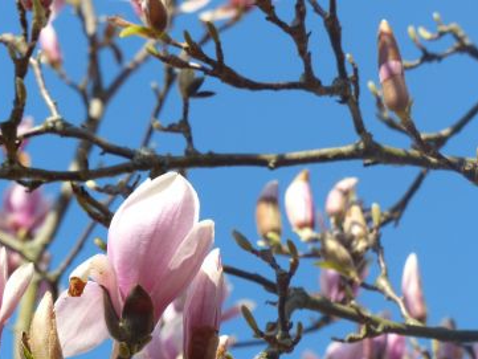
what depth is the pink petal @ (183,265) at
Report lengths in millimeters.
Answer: 658 mm
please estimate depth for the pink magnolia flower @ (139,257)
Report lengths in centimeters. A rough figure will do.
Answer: 65 cm
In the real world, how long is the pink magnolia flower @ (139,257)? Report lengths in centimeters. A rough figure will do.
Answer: 10 cm
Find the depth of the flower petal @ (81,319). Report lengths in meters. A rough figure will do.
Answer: 0.70 m
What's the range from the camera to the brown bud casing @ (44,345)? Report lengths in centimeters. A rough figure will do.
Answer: 65 cm
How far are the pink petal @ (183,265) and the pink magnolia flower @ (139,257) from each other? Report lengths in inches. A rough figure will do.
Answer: 1 in
